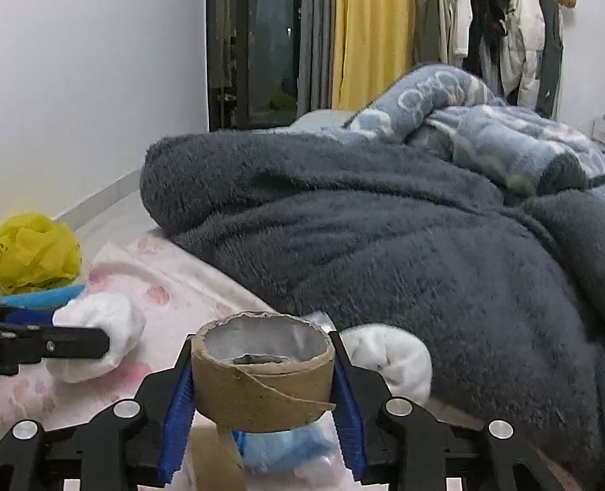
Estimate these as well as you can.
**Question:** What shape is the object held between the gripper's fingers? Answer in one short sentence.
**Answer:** It is a short, hollow cylinder, like a ring.

**Question:** Between point (230,66) and the cardboard roll at (263,379), what's the distance?
**Answer:** 2.533 m

**Question:** Can you tell me which is farther away, point (133,76) or point (1,336)?
**Answer:** point (133,76)

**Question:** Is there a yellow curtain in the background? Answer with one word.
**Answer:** Yes

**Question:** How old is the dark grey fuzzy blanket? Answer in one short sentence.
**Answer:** I can't tell the blanket's age from the photo.

**Question:** How long would a straight line from point (133,76) to point (385,173) be?
**Answer:** 1.602 m

**Question:** how much deeper in the frame is point (259,53) than point (435,137)
**Answer:** 1.680 m

